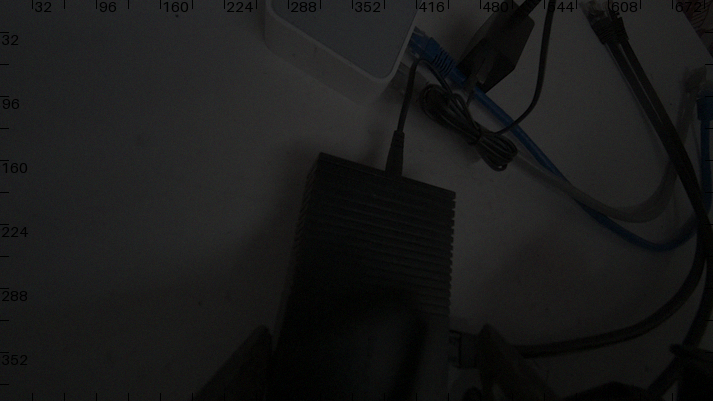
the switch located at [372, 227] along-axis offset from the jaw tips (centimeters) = 3.1
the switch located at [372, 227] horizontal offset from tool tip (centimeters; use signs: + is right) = 0.1
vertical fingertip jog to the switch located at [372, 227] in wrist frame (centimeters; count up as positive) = 2.1
